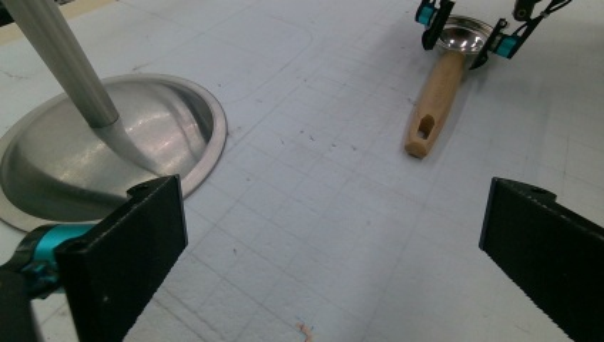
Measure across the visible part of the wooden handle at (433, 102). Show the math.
Physical size ≈ 2.3 cm
Endpoints: (421, 97), (450, 110)
Apparent size = √((450 − 421)² + (110 − 97)²) = 32 px
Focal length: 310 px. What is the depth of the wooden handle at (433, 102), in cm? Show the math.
Depth = focal length × physical size ÷ apparent size = 310 × 2.3 ÷ 32 = 22.3 cm
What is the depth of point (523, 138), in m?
0.233
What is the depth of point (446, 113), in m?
0.232
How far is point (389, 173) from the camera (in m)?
0.205
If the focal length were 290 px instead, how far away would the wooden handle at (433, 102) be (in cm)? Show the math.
Depth = focal length × physical size ÷ apparent size = 290 × 2.3 ÷ 32 = 20.8 cm
